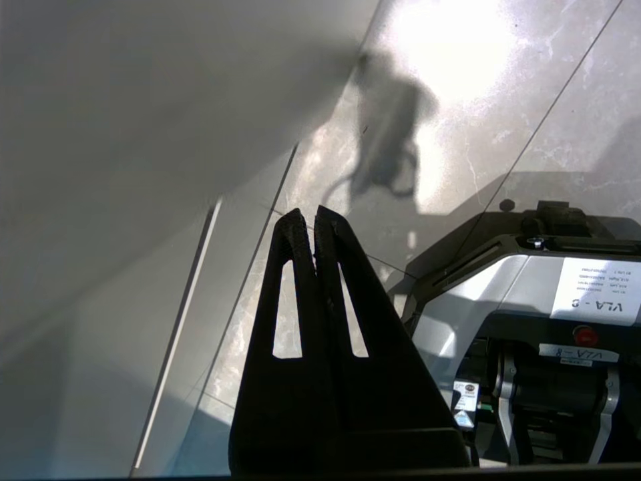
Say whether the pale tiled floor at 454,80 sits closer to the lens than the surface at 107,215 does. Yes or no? no
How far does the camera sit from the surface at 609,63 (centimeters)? 74.3 centimeters
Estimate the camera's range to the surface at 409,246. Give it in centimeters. 94.7 centimeters
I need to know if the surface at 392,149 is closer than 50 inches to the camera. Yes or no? yes
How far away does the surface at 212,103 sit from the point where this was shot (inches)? 14.1 inches
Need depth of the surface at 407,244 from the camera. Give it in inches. 37.2 inches
